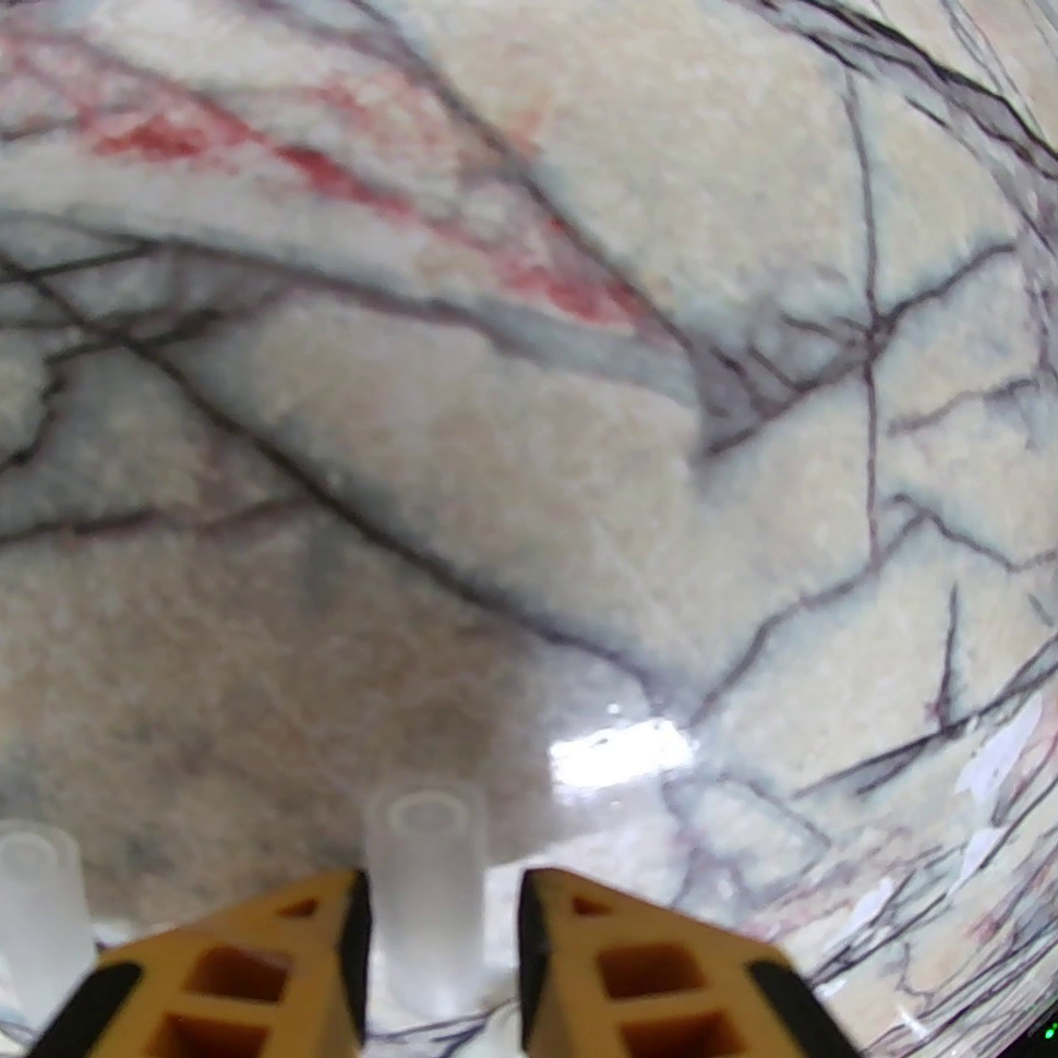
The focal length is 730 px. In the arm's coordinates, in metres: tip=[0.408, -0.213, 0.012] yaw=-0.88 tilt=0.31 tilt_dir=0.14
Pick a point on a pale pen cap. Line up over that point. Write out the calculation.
Pale pen cap: at (422, 873)
Where the gripper would land: (405, 861)
Error right in the image ≈ 0.002 m
Error up in the image ≈ -0.002 m
Image right, in the arm's axes = (cos(yaw), sin(yaw)) = (cos(-0.88), sin(-0.88)) = (0.637, -0.771)
Image up, in the arm's axes = (-sin(yaw), cos(yaw)) = (0.771, 0.637)
Move = error right · image right + error up · image up = 0.002 · (0.637, -0.771) + (-0.002) · (0.771, 0.637) = (0.000, -0.003) m
Target = tip + move = (0.408, -0.213) + (0.000, -0.003) = (0.408, -0.216) m
Distance to move = √(0.000² + (-0.003)²) = 0.003 m
Lined up before the move (within 0.02 m)? 0.003 < 0.02, so yes
